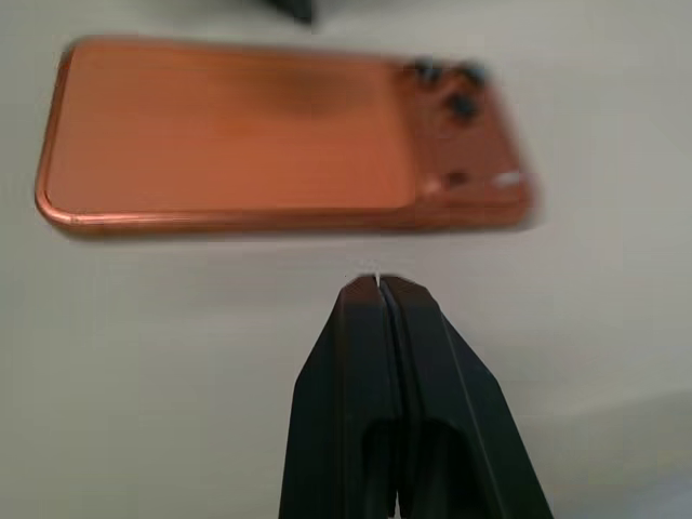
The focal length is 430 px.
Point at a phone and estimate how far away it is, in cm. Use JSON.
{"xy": [430, 130], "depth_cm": 17.3}
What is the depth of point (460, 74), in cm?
18.9
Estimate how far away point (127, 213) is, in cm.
13.2
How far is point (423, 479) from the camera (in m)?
0.060
